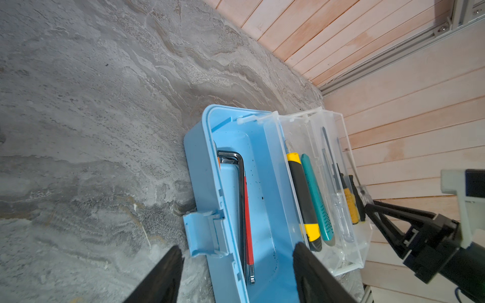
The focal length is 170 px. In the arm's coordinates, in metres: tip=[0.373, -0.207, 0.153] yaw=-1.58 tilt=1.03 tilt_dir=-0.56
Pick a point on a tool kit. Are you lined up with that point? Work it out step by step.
Tool kit: pixel (261, 202)
Spot straight below the gripper: (155, 239)
Offset right in the picture ≈ 0.182 m
Offset up in the picture ≈ 0.050 m
Picture right, in the arm's axes = (cos(yaw), sin(yaw)) = (cos(-1.58), sin(-1.58)) = (-0.009, -1.000)
Picture up, in the arm's axes = (-sin(yaw), cos(yaw)) = (1.000, -0.009)
Move = offset right · picture right + offset up · picture up = 0.182 · (-0.009, -1.000) + 0.050 · (1.000, -0.009) = (0.048, -0.182) m
New position = tip + move = (0.373, -0.207) + (0.048, -0.182) = (0.421, -0.389) m
Length of the move = √(0.048² + (-0.182)²) = 0.188 m
Lined up (within 0.02 m)? 0.188 ≥ 0.02, so no
